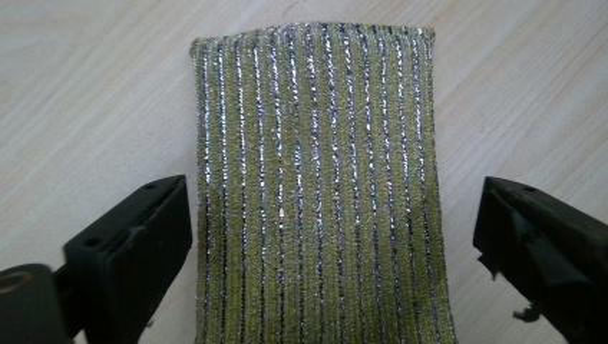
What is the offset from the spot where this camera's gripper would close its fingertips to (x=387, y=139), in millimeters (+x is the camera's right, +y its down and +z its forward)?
(21, -20, 2)

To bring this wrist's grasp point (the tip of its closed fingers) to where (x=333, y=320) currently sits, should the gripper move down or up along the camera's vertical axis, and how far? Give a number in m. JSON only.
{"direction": "down", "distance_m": 0.039}

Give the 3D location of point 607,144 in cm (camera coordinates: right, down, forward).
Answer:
(12.7, -1.2, 12.9)

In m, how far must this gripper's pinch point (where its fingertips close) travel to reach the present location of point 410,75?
0.057

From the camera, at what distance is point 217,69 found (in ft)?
0.360

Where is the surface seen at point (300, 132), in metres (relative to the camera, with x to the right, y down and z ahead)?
(-0.001, -0.013, 0.101)

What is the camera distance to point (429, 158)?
4.62 inches

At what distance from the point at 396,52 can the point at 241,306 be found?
0.355 ft

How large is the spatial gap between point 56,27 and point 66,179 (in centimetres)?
6.3

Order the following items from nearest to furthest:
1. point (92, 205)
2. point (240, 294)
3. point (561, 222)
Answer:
point (561, 222) → point (240, 294) → point (92, 205)

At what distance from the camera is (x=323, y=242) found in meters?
0.099

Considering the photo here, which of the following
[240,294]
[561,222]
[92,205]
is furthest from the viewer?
[92,205]

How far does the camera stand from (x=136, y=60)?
0.127 m

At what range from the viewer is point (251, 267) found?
0.098 m

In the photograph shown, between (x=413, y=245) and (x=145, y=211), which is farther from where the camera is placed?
(x=413, y=245)

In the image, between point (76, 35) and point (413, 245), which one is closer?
point (413, 245)

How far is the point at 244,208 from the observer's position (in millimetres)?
99

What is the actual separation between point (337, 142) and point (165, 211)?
55mm

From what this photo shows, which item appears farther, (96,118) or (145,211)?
(96,118)

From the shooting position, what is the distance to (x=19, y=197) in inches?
4.67

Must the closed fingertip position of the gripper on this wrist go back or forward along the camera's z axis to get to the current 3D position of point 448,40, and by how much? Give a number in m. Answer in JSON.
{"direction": "forward", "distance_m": 0.019}

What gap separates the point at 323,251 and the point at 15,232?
0.384 ft

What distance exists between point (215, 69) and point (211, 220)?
53 mm

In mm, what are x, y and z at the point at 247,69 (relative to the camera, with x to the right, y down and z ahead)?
(-20, -36, 109)

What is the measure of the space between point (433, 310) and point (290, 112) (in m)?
0.079

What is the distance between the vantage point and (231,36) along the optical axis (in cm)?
12.3

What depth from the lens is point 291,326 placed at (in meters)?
0.096
